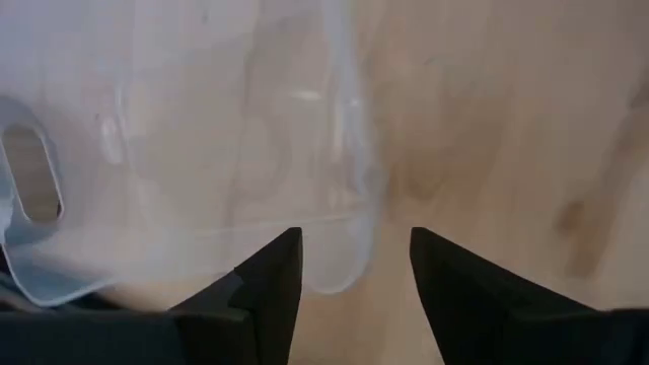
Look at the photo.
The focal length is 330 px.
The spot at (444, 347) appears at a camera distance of 3.2 inches.
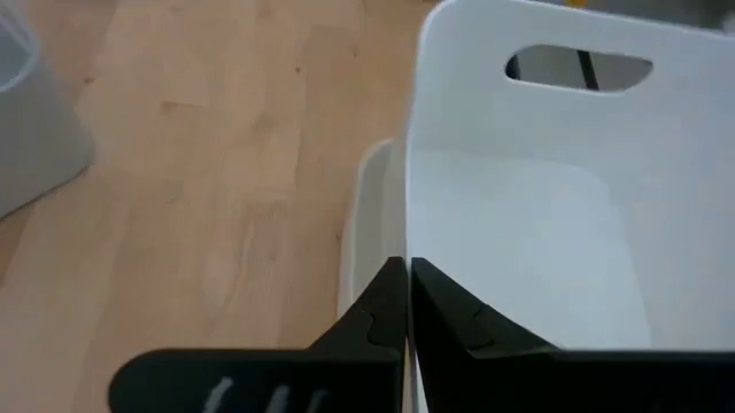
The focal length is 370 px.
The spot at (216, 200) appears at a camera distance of 9.0 inches.
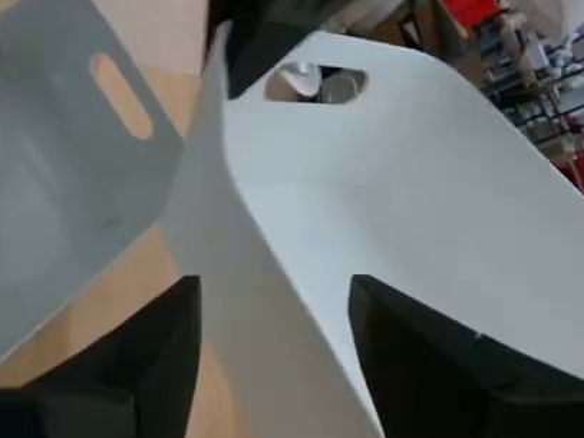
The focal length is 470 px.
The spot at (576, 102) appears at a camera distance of 134.9 inches.
